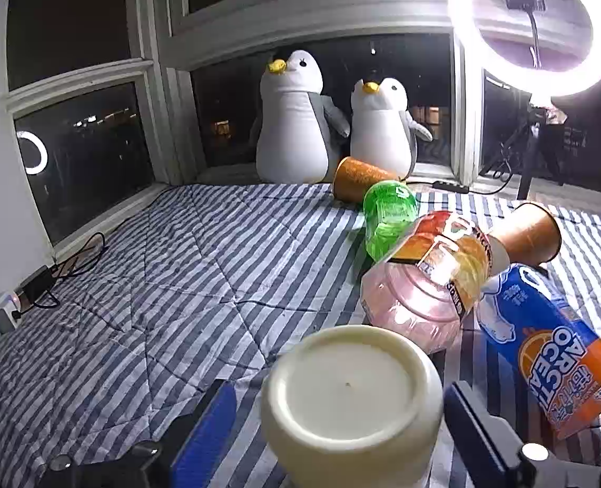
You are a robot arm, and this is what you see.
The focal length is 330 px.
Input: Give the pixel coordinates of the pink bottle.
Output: 422,290
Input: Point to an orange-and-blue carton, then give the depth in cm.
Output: 556,348, 14.1 cm
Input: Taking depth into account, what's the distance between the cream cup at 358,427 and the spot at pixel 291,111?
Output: 58.1 cm
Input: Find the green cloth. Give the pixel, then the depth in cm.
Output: I don't see a green cloth.
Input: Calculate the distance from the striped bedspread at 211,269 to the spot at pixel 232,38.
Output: 56.0 cm
